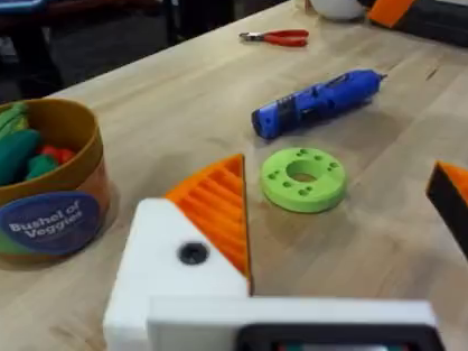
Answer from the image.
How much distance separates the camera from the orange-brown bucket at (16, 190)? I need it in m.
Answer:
0.301
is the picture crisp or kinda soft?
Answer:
it's kinda soft and a bit blurry, though you can still make things out.
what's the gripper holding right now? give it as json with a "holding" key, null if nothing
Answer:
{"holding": null}
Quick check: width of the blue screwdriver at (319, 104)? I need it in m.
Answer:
0.047
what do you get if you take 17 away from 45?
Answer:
you get 28.
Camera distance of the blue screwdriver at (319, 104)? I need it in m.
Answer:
0.524
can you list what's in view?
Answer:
there's a tub of toy veggies, a green ring with holes, a blue screwdriver-like tool, red-handled pliers, and parts of an orange and white gripper on a wooden table.
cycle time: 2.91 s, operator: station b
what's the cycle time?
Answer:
2.91 s
